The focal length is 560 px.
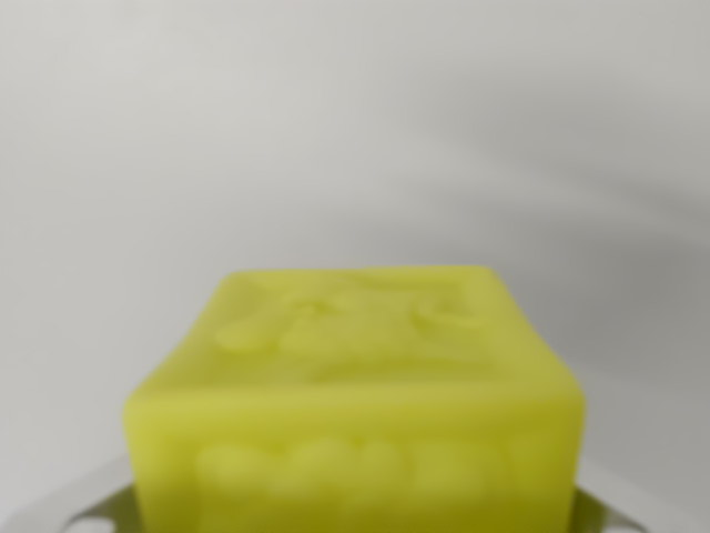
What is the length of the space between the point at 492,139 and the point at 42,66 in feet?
0.783

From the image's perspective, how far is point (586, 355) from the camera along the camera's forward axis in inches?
13.32

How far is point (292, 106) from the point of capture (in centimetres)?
29.9

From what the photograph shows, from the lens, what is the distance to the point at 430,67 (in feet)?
0.964

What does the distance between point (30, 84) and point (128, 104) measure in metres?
0.051

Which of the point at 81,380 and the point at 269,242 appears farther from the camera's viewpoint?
the point at 81,380

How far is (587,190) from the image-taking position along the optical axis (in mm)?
312

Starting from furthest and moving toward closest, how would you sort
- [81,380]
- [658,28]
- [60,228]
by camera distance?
[81,380], [60,228], [658,28]

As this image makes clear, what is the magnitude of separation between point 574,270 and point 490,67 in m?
0.123

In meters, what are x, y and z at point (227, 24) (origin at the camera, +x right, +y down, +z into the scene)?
(-0.069, -0.124, 0.288)

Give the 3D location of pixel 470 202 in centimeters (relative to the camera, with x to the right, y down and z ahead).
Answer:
(6.0, -3.7, 31.3)

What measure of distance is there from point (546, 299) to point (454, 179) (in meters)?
0.090

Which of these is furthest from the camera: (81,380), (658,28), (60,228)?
(81,380)

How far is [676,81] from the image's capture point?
296 mm

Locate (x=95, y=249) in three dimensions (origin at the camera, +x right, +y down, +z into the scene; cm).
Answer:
(-15.2, -1.1, 32.1)

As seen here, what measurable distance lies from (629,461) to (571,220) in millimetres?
162

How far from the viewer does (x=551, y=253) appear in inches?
12.65

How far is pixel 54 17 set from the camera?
0.942ft

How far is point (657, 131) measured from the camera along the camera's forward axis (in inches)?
11.93

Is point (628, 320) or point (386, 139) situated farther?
point (628, 320)

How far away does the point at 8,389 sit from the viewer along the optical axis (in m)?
0.343

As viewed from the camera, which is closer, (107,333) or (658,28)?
(658,28)

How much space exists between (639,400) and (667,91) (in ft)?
0.591
